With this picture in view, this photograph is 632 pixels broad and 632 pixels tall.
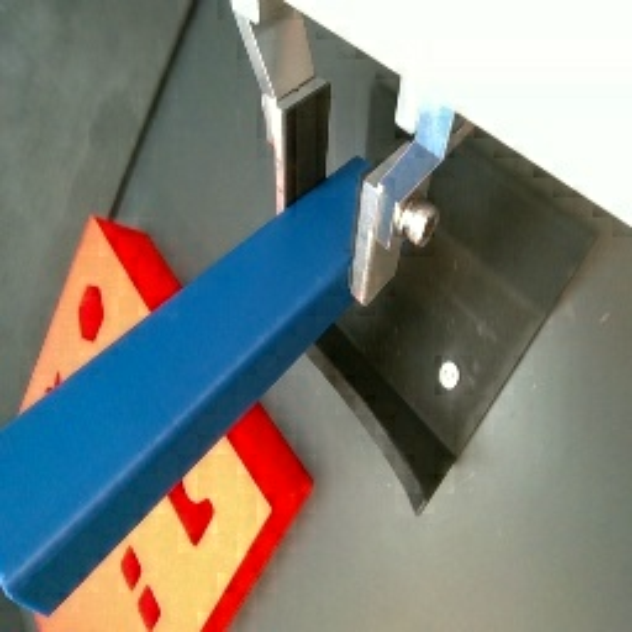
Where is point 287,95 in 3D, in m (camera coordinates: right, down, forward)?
(-0.007, -0.060, 0.138)

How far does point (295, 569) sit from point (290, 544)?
0.012 meters

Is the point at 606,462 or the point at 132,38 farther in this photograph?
the point at 132,38

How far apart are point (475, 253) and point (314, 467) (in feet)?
0.459

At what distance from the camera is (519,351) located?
7.59 inches

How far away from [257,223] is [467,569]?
0.699 feet

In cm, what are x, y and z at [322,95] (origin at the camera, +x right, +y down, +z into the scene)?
(0.5, -6.3, 14.4)

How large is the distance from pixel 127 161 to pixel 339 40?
21.2cm

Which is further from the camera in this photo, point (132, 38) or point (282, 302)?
point (132, 38)

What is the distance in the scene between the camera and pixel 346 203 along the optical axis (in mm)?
159

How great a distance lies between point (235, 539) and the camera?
0.221 m

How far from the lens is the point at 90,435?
10.7 cm

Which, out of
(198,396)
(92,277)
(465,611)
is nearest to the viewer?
(198,396)

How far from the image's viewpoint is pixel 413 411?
217mm

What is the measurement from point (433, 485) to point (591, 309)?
0.103 meters

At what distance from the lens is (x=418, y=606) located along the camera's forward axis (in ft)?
0.714

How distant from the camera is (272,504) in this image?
214 millimetres

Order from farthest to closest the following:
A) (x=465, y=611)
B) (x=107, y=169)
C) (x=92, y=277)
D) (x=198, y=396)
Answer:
(x=107, y=169), (x=92, y=277), (x=465, y=611), (x=198, y=396)

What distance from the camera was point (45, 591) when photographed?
98 millimetres

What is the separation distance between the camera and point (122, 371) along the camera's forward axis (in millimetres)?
117

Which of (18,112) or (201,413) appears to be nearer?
(201,413)

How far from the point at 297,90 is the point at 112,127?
27.3 cm

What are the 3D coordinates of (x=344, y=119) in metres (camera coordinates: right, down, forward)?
(0.024, -0.099, 0.255)
